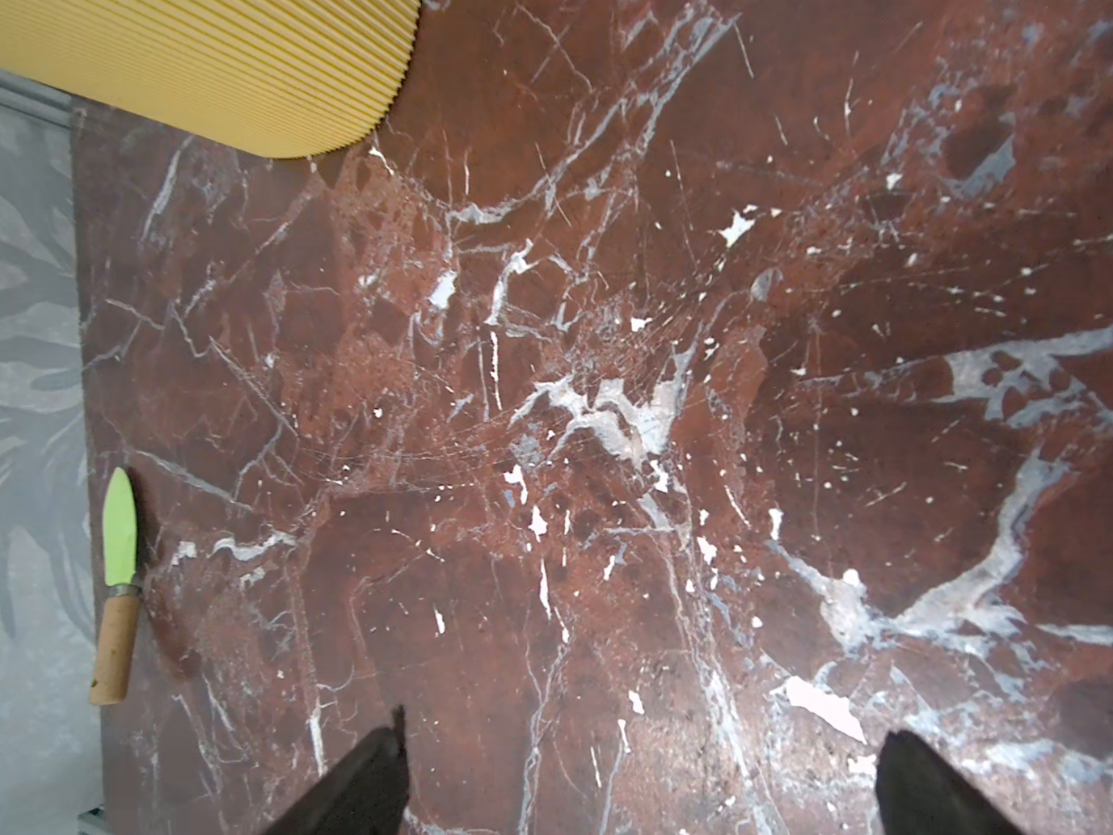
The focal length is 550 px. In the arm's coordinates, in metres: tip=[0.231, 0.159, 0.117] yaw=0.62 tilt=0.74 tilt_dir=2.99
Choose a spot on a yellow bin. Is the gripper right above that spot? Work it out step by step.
Yellow bin: at (259, 49)
Spot straight below the gripper: (803, 608)
Offset right in the image: about -0.218 m
Offset up in the image: about 0.221 m
Image right, in the arm's axes = (cos(yaw), sin(yaw)) = (cos(0.62), sin(0.62)) = (0.814, 0.581)
Image up, in the arm's axes = (-sin(yaw), cos(yaw)) = (-0.581, 0.814)
Move = offset right * image right + offset up * image up = -0.218 * (0.814, 0.581) + 0.221 * (-0.581, 0.814) = (-0.306, 0.053) m
Goal = tip + move = (0.231, 0.159) + (-0.306, 0.053) = (-0.075, 0.212) m
Distance to move = sqrt((-0.306)^2 + 0.053^2) = 0.311 m
Lined up (within 0.02 m)? 0.311 >= 0.02, so no
